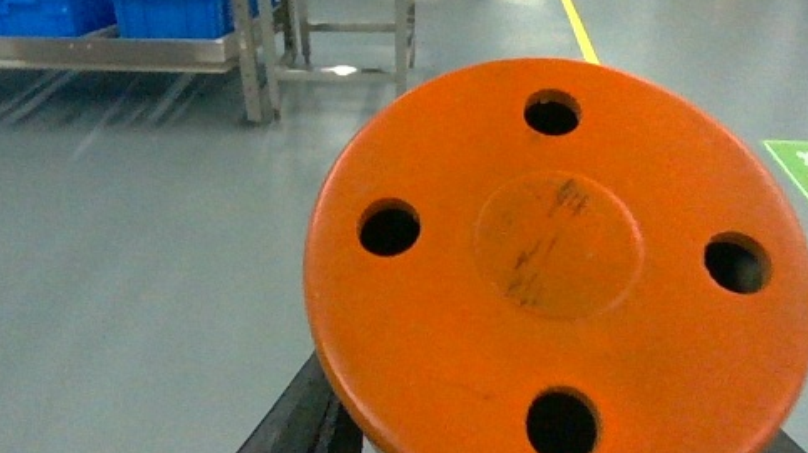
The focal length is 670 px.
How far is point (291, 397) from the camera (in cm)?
7.6
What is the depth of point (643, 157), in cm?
6.6
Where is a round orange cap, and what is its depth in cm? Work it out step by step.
Location: (556, 288)
Edges: (329, 179), (790, 409)
Apparent size = √((790 - 329)² + (409 - 179)²) = 515 px
Physical size ≈ 4.9 cm
Depth = focal length × physical size / apparent size = 670 × 4.9 / 515 = 6.4 cm
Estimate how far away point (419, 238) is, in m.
0.066
